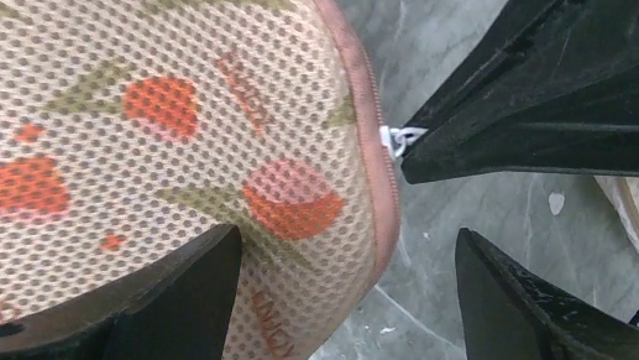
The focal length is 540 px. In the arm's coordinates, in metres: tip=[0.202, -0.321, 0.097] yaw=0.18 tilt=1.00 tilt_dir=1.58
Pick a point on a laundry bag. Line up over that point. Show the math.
Laundry bag: pixel (94, 113)
Where the gripper would land: (347, 239)
Error right in the picture ≈ -0.067 m
Error up in the picture ≈ 0.033 m
Picture right, in the arm's axes = (cos(yaw), sin(yaw)) = (cos(0.18), sin(0.18)) = (0.984, 0.179)
Picture up, in the arm's axes = (-sin(yaw), cos(yaw)) = (-0.179, 0.984)
Move = error right · picture right + error up · picture up = -0.067 · (0.984, 0.179) + 0.033 · (-0.179, 0.984) = (-0.072, 0.020) m
Goal = tip + move = (0.202, -0.321) + (-0.072, 0.020) = (0.130, -0.301) m
Distance to move = √((-0.072)² + 0.020²) = 0.075 m
Lined up to begin with (within 0.02 m)? 0.075 ≥ 0.02, so no
